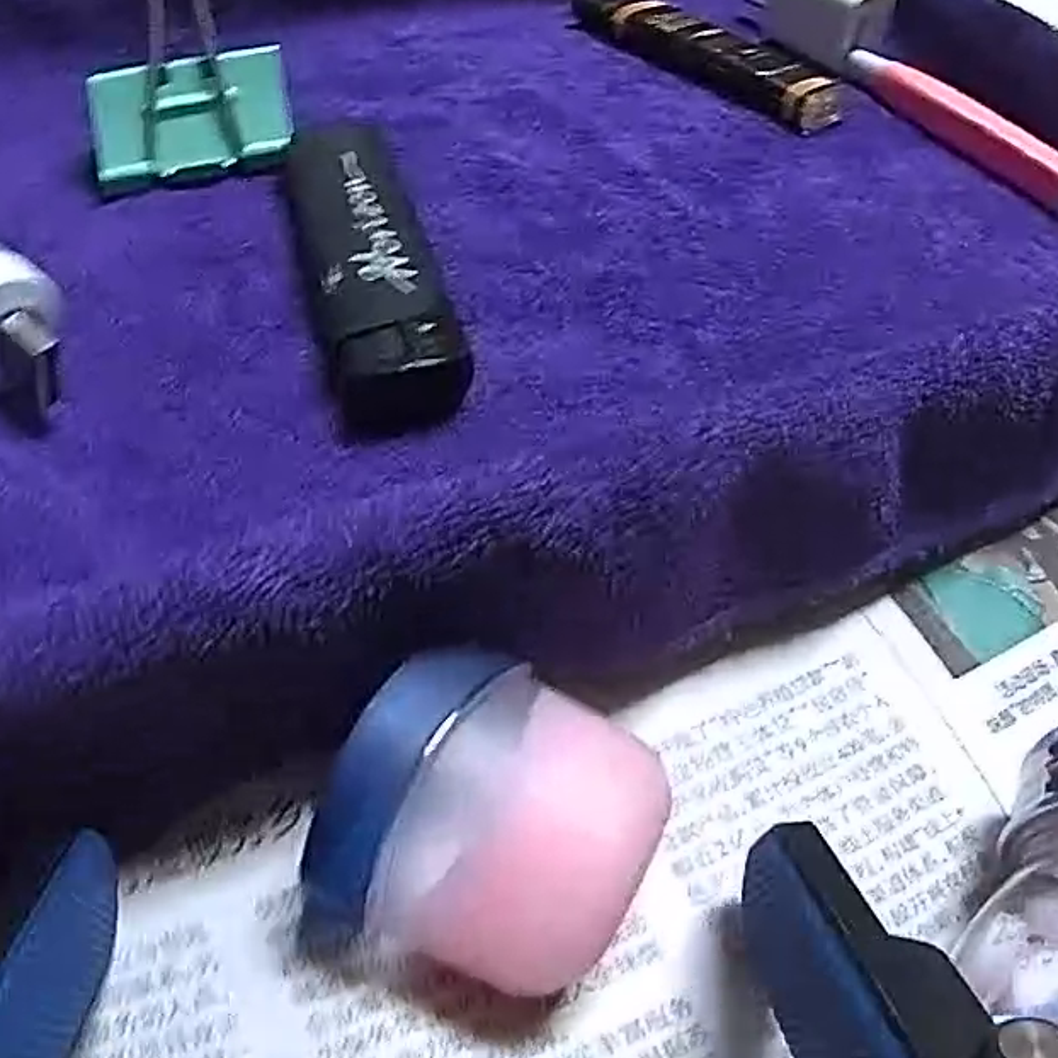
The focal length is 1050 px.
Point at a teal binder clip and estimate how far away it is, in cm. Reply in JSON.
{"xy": [189, 125], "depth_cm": 20.3}
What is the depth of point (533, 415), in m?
0.168
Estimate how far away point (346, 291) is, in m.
0.169
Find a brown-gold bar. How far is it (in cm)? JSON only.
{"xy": [711, 62], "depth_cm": 24.3}
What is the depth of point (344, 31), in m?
0.254
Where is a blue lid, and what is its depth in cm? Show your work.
Location: (386, 778)
Edges: (301, 921), (464, 650)
Span in the image = √((464 − 301)² + (921 − 650)²) = 316 px
Real span ≈ 3.5 cm
Distance = focal length × real span ÷ span in the image = 1050 × 3.5 ÷ 316 = 11.6 cm
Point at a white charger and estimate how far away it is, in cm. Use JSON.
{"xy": [825, 11], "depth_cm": 25.1}
